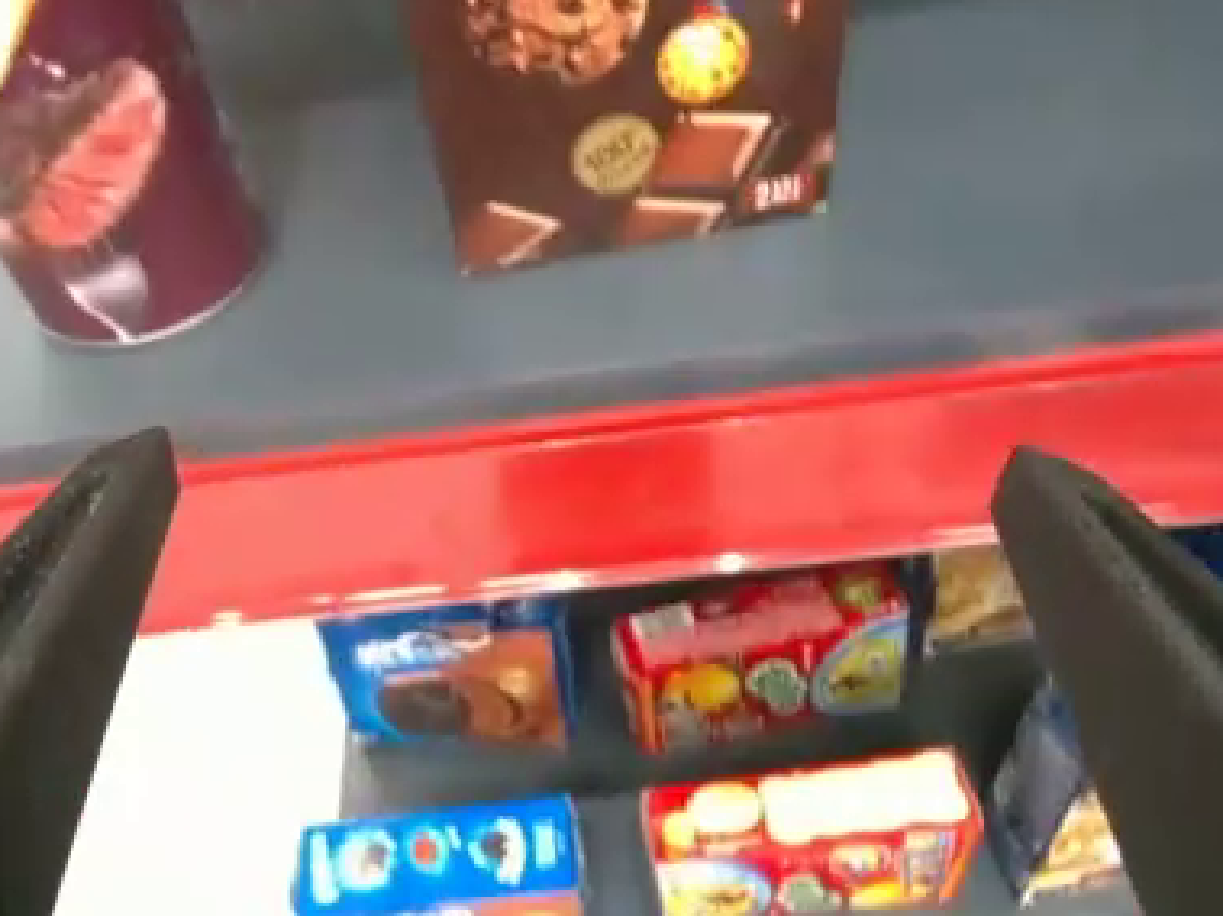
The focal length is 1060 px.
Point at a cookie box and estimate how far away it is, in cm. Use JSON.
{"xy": [630, 88], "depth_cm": 21.8}
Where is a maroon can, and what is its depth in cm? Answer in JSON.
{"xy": [66, 120], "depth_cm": 21.0}
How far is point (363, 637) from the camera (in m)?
0.574
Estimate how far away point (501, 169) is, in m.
0.229
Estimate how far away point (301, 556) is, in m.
0.240
